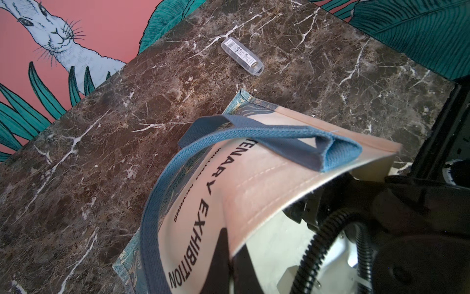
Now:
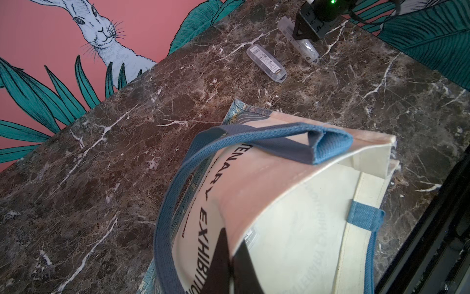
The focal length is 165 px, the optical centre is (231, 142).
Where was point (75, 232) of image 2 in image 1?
[50, 256]
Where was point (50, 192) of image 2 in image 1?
[17, 216]
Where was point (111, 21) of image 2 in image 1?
[65, 21]
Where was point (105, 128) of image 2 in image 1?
[74, 139]
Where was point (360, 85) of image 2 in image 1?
[335, 72]
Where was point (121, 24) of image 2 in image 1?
[78, 23]
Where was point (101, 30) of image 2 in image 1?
[55, 31]
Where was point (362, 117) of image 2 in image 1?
[339, 105]
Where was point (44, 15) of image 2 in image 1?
out of view
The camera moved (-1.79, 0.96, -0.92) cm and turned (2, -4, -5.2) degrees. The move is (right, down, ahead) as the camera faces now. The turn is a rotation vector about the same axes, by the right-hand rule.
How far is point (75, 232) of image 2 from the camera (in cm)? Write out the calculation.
Same point in image 1: (50, 256)
Lens distortion: small, but non-square pixels can throw off triangulation
Depth: about 35.1 cm
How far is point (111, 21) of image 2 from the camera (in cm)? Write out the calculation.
Same point in image 1: (65, 21)
Lens distortion: small, but non-square pixels can throw off triangulation
Depth: about 38.5 cm
